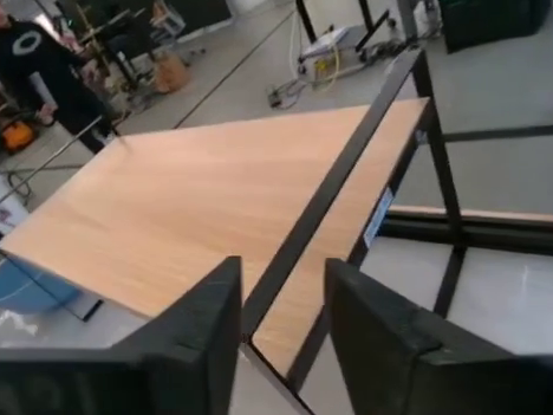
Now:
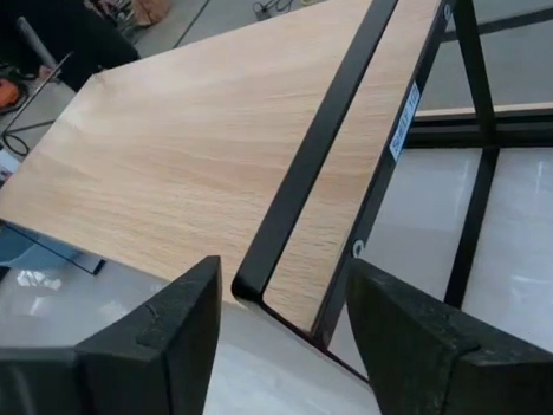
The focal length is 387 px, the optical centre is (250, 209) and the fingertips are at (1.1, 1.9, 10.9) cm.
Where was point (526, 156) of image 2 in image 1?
[489, 257]
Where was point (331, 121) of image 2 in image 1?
[320, 208]
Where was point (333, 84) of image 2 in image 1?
[324, 182]
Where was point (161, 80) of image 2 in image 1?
[181, 152]
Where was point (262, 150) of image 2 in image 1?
[263, 225]
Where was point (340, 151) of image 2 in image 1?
[325, 235]
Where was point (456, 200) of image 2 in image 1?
[428, 287]
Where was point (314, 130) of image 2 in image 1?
[306, 215]
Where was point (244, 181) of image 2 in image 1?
[243, 249]
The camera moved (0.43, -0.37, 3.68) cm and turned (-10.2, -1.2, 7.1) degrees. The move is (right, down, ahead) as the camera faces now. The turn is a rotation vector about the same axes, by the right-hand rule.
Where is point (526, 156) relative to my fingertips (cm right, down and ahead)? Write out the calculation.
Same point in image 1: (489, 257)
Lens distortion: small
Corrected for the turn = (489, 257) rotated by (10.2, 1.2, -7.1) degrees = (500, 157)
Shift in x = 500 − 526 = -26 px
Pixels from centre = 500 − 250 = 250 px
Depth = (focal length × move right − pixels from centre × move ahead) / shift = (387 × 0.43 − 250 × 3.68) / (-26) = (166.41 − 920) / (-26) = -753.59 / (-26) = 29.0 cm
Right of the camera ≈ 20.9 cm
Down from the camera ≈ -4.0 cm
From the fingertips = (right, down, depth) − fingertips = (20.9, -4.0, 29.0) − (1.1, 1.9, 10.9) = (19.8, -5.9, 18.1) cm
Between the fingers? no
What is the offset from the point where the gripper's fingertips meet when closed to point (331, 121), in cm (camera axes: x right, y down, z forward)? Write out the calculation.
Same point in image 1: (320, 208)
Lens distortion: small
Corrected for the turn = (320, 208) rotated by (10.2, 1.2, -7.1) degrees = (325, 129)
Shift in y = 129 − 121 = 8 px, too small to triangulate
Depth ≈ 14.1 cm
Right of the camera = (x − centre x) × depth / focal length = (331 − 250) × 14.1 / 387 = 3.0 cm
Down from the camera = (y − centre y) × depth / focal length = (121 − 209) × 14.1 / 387 = -3.2 cm
From the fingertips = (right, down, depth) − fingertips = (3.0, -3.2, 14.1) − (1.1, 1.9, 10.9) = (1.9, -5.1, 3.2) cm
Between the fingers? no
